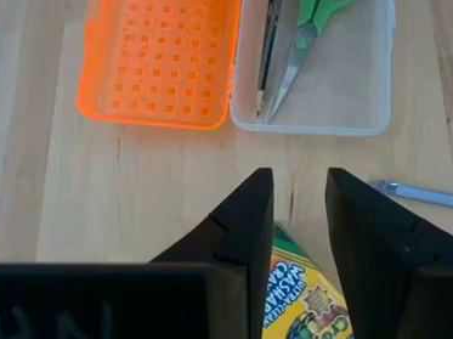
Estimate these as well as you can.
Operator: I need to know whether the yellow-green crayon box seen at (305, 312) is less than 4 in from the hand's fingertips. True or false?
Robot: false
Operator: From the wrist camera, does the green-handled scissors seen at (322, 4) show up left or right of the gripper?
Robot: right
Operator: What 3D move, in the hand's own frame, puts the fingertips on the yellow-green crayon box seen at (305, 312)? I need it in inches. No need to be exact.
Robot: 1 in right, 7 in down, 5 in forward
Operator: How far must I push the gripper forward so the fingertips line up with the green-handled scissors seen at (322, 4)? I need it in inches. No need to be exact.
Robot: about 12 in
